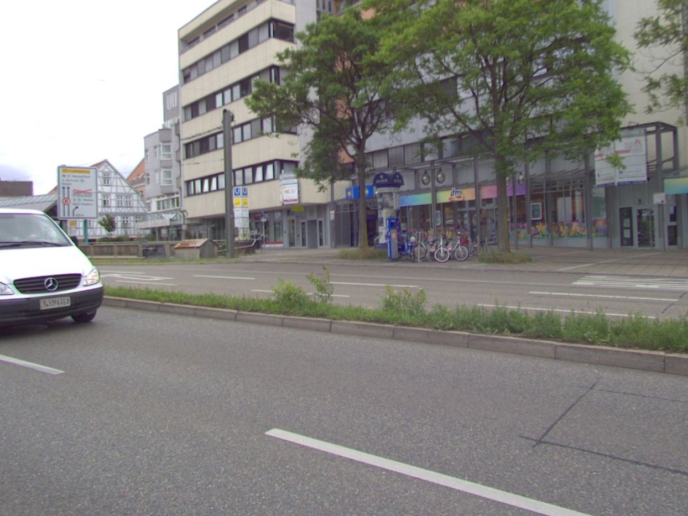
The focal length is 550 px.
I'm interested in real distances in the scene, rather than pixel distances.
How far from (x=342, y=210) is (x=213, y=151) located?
814 inches

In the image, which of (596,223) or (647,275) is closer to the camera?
(647,275)

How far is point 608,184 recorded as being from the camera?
26.2m

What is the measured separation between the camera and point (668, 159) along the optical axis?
27587 mm

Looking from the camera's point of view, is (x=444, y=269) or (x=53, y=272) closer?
(x=53, y=272)

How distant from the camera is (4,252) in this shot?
8633 mm

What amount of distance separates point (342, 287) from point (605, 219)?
20283mm

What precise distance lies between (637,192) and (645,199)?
563 mm

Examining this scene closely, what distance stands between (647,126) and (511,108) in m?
7.85

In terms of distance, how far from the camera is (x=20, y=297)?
327 inches

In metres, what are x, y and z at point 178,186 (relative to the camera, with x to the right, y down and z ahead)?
(-18.05, -7.66, 60.06)

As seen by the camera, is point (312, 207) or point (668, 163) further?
point (312, 207)

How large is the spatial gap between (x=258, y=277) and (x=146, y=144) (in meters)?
53.8

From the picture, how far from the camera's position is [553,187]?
3133cm

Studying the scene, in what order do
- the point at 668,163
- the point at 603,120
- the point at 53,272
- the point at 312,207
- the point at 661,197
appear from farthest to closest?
the point at 312,207 → the point at 668,163 → the point at 661,197 → the point at 603,120 → the point at 53,272

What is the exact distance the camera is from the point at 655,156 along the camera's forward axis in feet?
91.8

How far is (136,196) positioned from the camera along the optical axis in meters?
75.7

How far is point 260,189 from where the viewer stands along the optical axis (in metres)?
46.5

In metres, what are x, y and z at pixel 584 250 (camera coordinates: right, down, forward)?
(12.97, -0.43, 29.70)

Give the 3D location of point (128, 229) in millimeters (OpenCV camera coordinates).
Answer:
(-29350, -3835, 75317)

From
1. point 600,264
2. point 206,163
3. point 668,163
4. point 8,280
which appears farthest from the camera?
point 206,163

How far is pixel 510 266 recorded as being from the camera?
21.2 meters

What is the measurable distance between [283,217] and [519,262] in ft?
96.2
